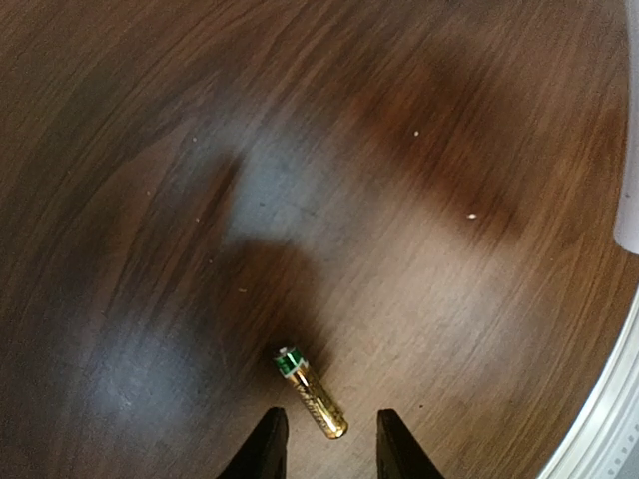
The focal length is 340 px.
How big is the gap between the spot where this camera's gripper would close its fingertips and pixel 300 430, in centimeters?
3.9

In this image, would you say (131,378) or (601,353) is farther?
(601,353)

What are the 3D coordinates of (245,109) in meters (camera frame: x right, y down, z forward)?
(-0.031, -0.053, 0.117)

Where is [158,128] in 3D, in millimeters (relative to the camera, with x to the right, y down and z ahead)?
(-64, -46, 111)

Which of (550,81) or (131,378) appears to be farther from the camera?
(550,81)

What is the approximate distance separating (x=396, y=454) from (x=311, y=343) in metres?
0.063

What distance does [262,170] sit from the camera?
0.119 meters

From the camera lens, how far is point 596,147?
155mm

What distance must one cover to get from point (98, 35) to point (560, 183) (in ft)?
0.775

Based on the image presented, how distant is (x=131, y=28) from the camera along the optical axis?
106mm

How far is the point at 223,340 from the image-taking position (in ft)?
0.386

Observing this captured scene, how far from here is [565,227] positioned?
0.487 feet

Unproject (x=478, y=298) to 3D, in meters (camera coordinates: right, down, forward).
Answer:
(0.067, 0.022, 0.138)

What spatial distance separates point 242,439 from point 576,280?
0.186m

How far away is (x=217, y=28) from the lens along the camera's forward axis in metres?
0.113

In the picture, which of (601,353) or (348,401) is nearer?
(348,401)

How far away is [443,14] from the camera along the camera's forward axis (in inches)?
5.22

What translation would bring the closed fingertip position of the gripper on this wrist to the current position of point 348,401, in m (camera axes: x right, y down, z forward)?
(0.007, 0.009, 0.035)

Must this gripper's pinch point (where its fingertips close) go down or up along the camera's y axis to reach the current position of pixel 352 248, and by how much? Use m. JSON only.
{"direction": "up", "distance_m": 0.053}

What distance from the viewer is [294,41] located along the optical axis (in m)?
0.120

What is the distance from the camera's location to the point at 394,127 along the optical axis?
0.128 meters

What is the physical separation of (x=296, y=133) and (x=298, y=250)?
0.145ft

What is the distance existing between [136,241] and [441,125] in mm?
132

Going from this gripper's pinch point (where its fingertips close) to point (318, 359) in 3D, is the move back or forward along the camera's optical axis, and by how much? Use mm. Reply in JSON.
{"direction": "forward", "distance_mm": 32}

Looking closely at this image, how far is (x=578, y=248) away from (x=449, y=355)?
0.099 meters
